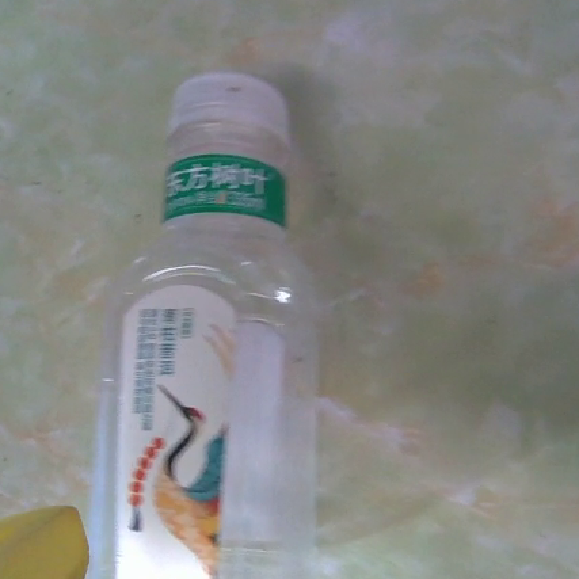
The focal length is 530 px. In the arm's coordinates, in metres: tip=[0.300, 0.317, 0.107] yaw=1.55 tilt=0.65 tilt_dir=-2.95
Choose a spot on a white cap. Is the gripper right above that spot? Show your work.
White cap: at (239, 98)
Where the gripper would land: (383, 475)
Error right in the image ≈ -0.036 m
Error up in the image ≈ 0.119 m
Image right, in the arm's axes = (cos(yaw), sin(yaw)) = (cos(1.55), sin(1.55)) = (0.021, 1.000)
Image up, in the arm's axes = (-sin(yaw), cos(yaw)) = (-1.000, 0.021)
Move = error right · image right + error up · image up = -0.036 · (0.021, 1.000) + 0.119 · (-1.000, 0.021) = (-0.120, -0.034) m
Goal = tip + move = (0.300, 0.317) + (-0.120, -0.034) = (0.180, 0.283) m
Distance to move = √((-0.120)² + (-0.034)²) = 0.125 m
Lined up (within 0.02 m)? 0.125 ≥ 0.02, so no
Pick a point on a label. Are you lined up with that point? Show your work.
Label: at (209, 182)
Where the gripper would land: (383, 475)
Error right in the image ≈ -0.044 m
Error up in the image ≈ 0.089 m
Image right, in the arm's axes = (cos(yaw), sin(yaw)) = (cos(1.55), sin(1.55)) = (0.021, 1.000)
Image up, in the arm's axes = (-sin(yaw), cos(yaw)) = (-1.000, 0.021)
Move = error right · image right + error up · image up = -0.044 · (0.021, 1.000) + 0.089 · (-1.000, 0.021) = (-0.090, -0.042) m
Goal = tip + move = (0.300, 0.317) + (-0.090, -0.042) = (0.210, 0.275) m
Distance to move = √((-0.090)² + (-0.042)²) = 0.099 m
Lined up (within 0.02 m)? 0.099 ≥ 0.02, so no
